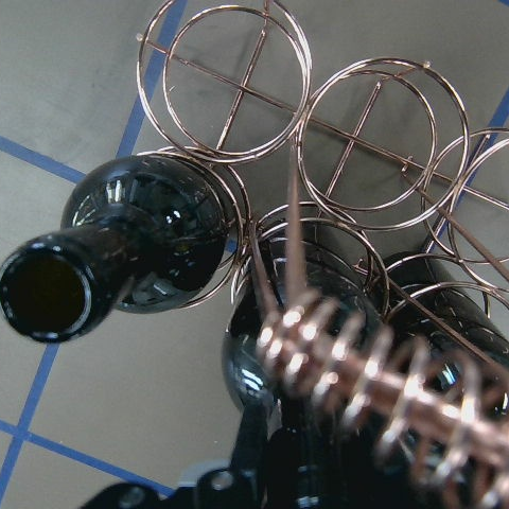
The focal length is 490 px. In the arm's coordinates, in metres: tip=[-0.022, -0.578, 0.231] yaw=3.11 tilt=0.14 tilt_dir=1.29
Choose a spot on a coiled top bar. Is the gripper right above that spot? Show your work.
Coiled top bar: at (432, 403)
Where the gripper would land: (300, 263)
Gap right in the image ≈ 0.025 m
Gap up in the image ≈ 0.036 m (measured in the arm's xy plane; from this camera angle, the point appears below the landing spot)
Image right, in the arm's axes = (cos(yaw), sin(yaw)) = (cos(3.11), sin(3.11)) = (-1.000, 0.032)
Image up, in the arm's axes = (-sin(yaw), cos(yaw)) = (-0.032, -1.000)
Move = gap right × image right + gap up × image up = 0.025 × (-1.000, 0.032) + 0.036 × (-0.032, -1.000) = (-0.026, -0.035) m
New position = tip + move = (-0.022, -0.578) + (-0.026, -0.035) = (-0.048, -0.613) m
Length of the move = √((-0.026)² + (-0.035)²) = 0.044 m
Lined up (within 0.02 m)? 0.044 ≥ 0.02, so no
